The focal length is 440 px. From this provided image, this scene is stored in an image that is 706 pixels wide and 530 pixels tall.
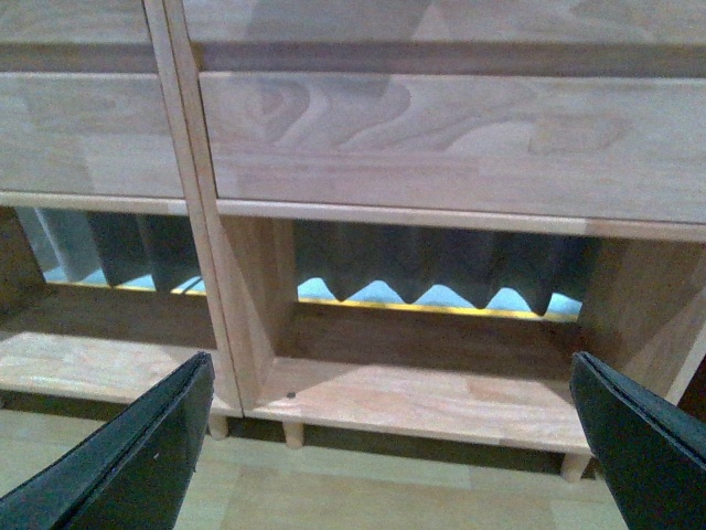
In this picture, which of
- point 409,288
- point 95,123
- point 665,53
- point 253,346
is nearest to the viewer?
point 665,53

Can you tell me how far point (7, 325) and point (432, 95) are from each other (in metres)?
0.97

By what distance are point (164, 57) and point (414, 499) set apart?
690mm

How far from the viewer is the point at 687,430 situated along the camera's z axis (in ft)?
0.24

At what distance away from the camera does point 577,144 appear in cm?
40.0

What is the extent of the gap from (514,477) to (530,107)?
59.9 centimetres

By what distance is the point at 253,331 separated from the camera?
0.66 meters

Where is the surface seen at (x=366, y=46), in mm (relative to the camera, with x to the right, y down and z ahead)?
(12, -193, 379)

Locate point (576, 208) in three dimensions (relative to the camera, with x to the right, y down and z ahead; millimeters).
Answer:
(223, -62, 435)

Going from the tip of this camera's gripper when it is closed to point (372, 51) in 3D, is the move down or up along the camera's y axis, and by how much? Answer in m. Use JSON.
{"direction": "up", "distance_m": 0.213}

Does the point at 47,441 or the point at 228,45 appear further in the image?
the point at 47,441

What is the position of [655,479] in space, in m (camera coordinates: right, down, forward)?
(0.054, 0.037, 0.077)

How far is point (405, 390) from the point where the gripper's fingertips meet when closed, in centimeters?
67.0

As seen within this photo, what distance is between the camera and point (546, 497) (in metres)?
0.69

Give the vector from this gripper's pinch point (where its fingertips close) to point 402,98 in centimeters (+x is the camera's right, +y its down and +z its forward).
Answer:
(3.7, -17.8, 29.8)

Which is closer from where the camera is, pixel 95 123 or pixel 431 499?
pixel 95 123

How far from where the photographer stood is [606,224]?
1.440 feet

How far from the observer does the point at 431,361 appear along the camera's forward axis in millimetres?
803

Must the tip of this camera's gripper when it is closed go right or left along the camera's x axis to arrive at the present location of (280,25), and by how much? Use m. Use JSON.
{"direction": "left", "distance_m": 0.071}

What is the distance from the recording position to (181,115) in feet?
1.44

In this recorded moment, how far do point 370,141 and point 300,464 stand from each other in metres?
0.57

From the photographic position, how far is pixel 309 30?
379 mm

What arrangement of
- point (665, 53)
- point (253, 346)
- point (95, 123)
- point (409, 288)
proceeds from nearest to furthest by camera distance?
point (665, 53) < point (95, 123) < point (253, 346) < point (409, 288)

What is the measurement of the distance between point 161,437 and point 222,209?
43.9 cm

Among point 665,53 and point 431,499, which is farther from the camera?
point 431,499

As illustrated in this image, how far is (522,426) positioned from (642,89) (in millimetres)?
498

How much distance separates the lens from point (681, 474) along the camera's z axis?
7.2cm
